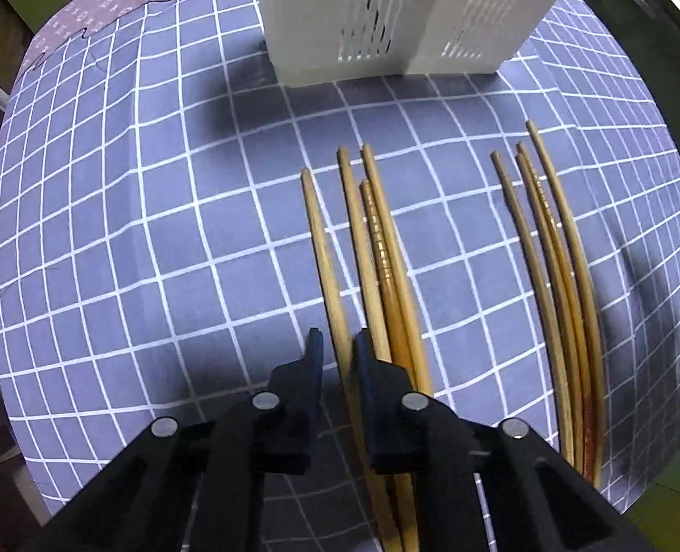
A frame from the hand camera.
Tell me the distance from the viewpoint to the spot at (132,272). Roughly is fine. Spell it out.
Five inches
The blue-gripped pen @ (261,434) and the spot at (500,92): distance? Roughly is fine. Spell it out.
Blue-gripped pen not found
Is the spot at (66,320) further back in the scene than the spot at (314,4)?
Yes
